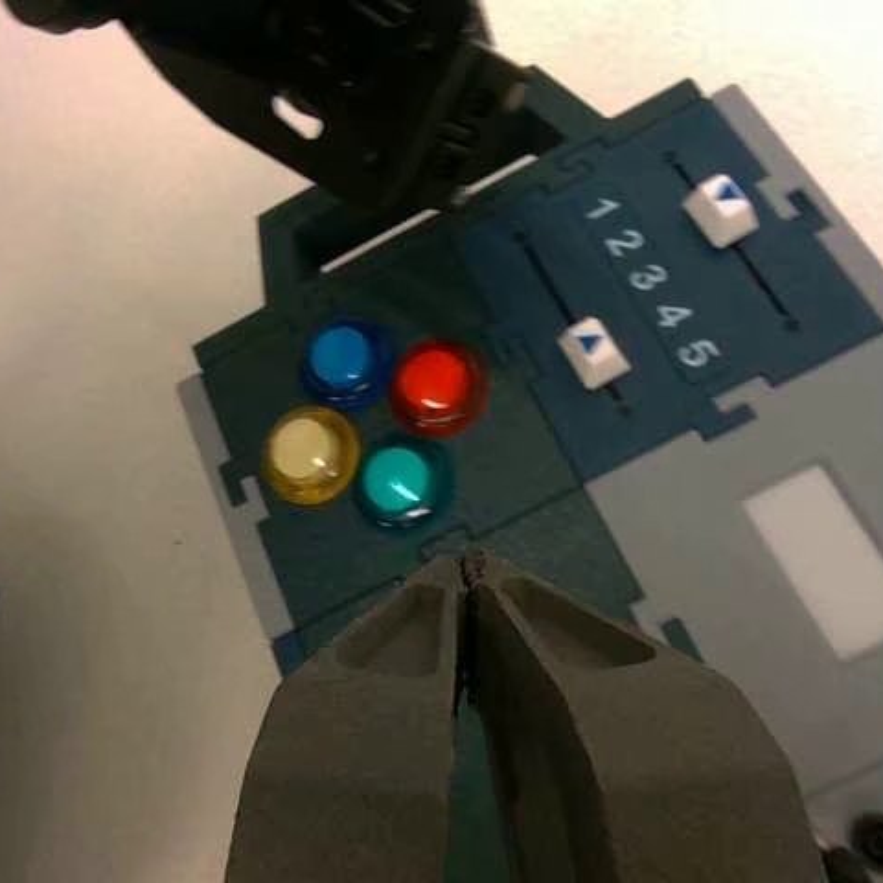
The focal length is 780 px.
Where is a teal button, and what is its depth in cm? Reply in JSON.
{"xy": [396, 477], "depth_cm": 24.3}
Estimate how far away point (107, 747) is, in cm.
33.7
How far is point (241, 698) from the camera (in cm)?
32.9
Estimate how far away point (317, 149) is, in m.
0.182
